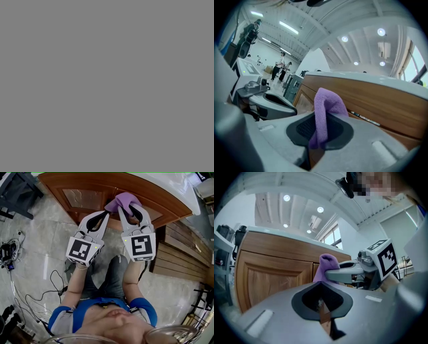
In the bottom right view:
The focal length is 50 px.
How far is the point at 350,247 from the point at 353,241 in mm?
377

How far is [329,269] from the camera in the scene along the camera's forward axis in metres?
0.148

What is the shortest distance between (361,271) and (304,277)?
165 mm

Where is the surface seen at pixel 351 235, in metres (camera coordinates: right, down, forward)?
(1.884, -1.270, 2.658)

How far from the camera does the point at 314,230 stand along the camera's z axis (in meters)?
5.719

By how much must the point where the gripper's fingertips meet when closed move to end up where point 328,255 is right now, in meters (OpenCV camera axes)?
(0.014, -0.056, 0.040)

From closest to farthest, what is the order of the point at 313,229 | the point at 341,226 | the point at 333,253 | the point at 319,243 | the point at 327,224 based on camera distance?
1. the point at 319,243
2. the point at 333,253
3. the point at 341,226
4. the point at 327,224
5. the point at 313,229

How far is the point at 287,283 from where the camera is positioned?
5.22 inches

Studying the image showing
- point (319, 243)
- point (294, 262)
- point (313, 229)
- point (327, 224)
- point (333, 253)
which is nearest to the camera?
point (294, 262)

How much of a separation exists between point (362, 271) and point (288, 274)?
0.675 feet

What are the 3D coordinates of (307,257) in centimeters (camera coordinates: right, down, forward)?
(-4.8, 0.3, 18.3)

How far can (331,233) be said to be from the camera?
4984mm

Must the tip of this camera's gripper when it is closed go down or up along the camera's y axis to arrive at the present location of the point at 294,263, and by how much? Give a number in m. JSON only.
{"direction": "up", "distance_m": 0.030}

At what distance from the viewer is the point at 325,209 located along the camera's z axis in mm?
3431

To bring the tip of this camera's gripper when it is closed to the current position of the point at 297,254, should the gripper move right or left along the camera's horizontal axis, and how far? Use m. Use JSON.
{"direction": "left", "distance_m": 0.090}

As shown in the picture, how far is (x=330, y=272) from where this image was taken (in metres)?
0.137

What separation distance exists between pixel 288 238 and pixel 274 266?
0.107m

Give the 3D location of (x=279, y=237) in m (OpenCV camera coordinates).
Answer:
(-0.146, -0.067, 0.142)

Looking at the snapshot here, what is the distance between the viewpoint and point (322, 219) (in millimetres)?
4411

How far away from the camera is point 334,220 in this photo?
4.169 m

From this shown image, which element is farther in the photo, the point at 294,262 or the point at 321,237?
the point at 321,237

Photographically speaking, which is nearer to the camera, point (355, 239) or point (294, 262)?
point (294, 262)

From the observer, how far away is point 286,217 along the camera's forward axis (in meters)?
3.910

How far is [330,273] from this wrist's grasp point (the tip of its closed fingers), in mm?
31

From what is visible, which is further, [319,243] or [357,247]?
[357,247]

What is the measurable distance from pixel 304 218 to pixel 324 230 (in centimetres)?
254.8

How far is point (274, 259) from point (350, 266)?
247mm
